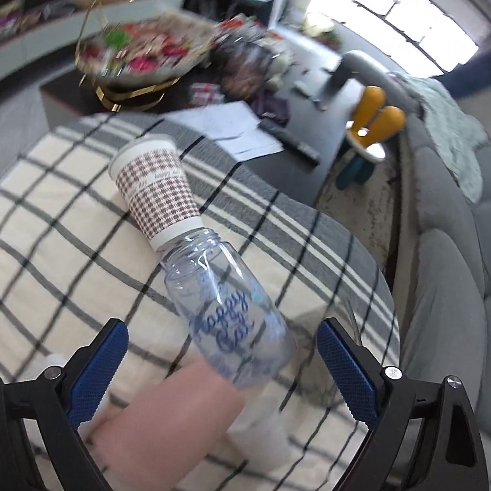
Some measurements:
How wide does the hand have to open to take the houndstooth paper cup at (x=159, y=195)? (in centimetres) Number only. 5.9
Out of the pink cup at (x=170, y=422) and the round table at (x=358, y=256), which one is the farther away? round table
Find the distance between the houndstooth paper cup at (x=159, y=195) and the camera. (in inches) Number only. 7.7
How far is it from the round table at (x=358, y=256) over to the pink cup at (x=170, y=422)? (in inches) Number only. 11.8
